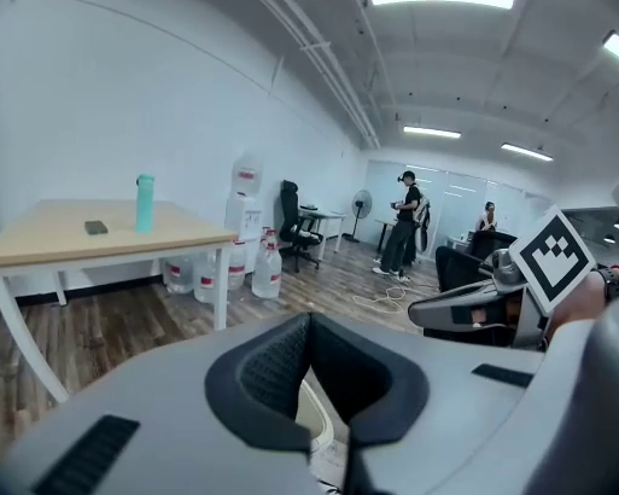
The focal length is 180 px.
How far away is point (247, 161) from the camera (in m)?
1.895

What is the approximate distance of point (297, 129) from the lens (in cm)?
270.8

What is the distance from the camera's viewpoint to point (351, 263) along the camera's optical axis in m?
3.567

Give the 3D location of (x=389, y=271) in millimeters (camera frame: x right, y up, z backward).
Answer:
(1491, -465, -3330)

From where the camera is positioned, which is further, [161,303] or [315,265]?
[315,265]

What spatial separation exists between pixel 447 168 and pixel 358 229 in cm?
342.0

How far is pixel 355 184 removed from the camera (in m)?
5.761

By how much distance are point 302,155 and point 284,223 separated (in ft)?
4.348

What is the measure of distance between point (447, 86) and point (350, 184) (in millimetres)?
3752

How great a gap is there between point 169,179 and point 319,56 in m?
2.531

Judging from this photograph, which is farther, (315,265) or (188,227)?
(315,265)

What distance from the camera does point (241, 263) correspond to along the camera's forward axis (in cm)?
188.0

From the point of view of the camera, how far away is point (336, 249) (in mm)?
4249

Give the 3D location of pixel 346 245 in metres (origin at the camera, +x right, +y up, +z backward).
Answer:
(1.025, 0.041, -5.012)

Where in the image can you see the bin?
[319,415]

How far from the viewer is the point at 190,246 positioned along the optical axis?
75.0 centimetres

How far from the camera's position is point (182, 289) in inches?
62.65

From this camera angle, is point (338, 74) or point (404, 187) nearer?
point (338, 74)
